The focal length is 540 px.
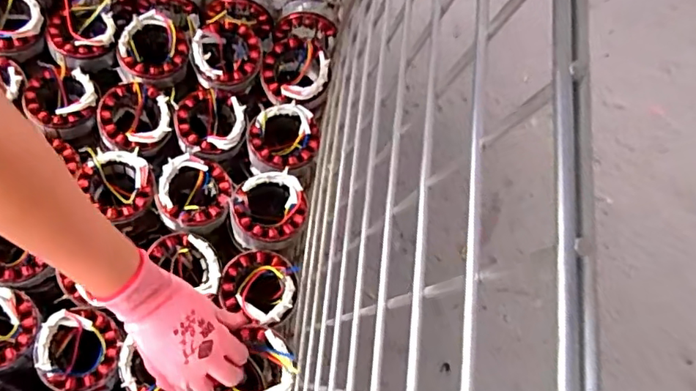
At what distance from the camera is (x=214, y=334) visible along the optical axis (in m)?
0.452

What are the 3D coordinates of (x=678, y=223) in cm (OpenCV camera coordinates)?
(61.6, 5.6, 113.6)

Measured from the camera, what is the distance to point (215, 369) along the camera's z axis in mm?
457

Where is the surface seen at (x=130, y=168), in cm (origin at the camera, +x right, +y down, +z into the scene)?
(-25.4, -3.1, 58.8)

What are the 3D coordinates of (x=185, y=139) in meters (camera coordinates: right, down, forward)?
(-0.193, -0.065, 0.604)

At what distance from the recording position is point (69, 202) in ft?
1.190

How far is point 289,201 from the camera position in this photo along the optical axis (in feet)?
1.977

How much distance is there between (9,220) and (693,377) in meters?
1.123

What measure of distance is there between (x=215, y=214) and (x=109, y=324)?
0.539 ft

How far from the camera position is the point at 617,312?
103.5 centimetres

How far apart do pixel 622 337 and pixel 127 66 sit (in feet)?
3.052

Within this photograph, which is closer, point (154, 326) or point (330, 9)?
point (154, 326)

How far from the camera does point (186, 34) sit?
654 millimetres

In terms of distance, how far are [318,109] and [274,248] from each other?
0.595 ft

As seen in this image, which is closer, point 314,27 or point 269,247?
point 269,247

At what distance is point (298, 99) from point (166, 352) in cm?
33.3

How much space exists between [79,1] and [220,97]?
21.9 cm

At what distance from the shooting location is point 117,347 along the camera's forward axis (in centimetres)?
53.3

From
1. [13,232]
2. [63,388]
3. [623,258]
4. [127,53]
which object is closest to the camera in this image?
[13,232]

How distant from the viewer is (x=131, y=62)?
0.612 meters

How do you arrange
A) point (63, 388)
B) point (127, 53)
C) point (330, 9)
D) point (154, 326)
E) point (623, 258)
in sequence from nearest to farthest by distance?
point (154, 326), point (63, 388), point (127, 53), point (330, 9), point (623, 258)

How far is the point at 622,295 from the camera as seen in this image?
1.042 m

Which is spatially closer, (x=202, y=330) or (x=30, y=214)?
(x=30, y=214)
